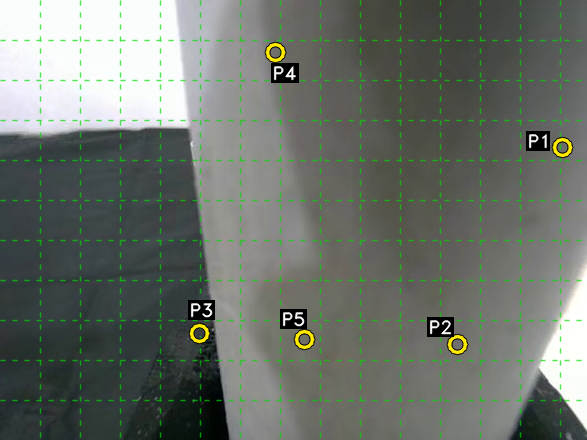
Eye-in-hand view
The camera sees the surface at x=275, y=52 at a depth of 45 mm.
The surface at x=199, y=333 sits 70 mm from the camera.
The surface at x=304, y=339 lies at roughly 59 mm from the camera.
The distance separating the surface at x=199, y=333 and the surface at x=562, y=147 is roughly 65 mm.
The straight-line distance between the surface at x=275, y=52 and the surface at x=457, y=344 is 48 mm.
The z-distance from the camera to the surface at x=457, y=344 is 55 mm.
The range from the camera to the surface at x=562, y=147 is 47 mm.
